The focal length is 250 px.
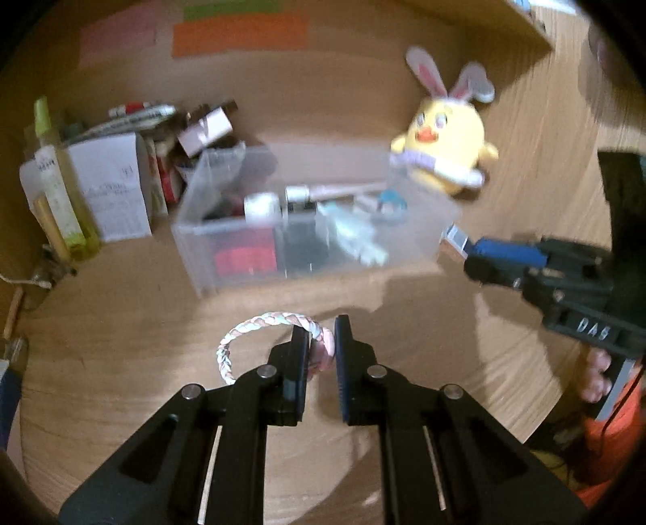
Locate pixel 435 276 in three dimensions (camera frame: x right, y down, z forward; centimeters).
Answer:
(12.4, 1.5, 25.6)

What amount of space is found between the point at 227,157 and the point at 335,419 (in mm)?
293

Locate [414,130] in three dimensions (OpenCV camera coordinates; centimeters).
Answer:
(15.8, -22.7, 36.6)

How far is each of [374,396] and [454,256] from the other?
12.1 cm

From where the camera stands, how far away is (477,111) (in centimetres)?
34.2

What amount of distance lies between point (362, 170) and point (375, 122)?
0.514 ft

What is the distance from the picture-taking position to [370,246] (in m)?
0.22

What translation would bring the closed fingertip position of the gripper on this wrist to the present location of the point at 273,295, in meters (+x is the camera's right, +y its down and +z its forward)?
(-0.043, -0.005, 0.085)

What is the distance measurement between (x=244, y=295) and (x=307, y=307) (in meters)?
0.06

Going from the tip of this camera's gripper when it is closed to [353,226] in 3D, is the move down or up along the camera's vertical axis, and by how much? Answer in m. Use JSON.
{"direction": "up", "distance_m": 0.063}

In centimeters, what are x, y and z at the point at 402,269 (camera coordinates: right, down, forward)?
(8.5, 0.7, 25.7)

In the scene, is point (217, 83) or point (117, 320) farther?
point (217, 83)

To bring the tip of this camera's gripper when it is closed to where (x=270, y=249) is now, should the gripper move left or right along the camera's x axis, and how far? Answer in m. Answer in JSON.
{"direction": "left", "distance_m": 0.041}

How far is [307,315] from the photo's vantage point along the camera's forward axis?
20.5 centimetres

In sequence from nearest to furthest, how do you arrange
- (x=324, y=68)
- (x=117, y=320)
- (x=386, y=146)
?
(x=117, y=320)
(x=324, y=68)
(x=386, y=146)

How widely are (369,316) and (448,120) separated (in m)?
0.33

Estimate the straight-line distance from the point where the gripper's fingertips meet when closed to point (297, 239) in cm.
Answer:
8.3

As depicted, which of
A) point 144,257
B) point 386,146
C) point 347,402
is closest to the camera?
point 347,402

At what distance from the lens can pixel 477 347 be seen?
0.19 m

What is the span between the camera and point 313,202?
285 mm

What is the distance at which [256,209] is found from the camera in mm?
238

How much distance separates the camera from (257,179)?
0.30 meters

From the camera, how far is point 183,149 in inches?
10.99

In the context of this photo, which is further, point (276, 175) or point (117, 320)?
point (276, 175)

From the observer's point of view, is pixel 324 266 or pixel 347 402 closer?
pixel 347 402

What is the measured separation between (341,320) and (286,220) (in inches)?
3.47

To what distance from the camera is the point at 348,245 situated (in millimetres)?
212
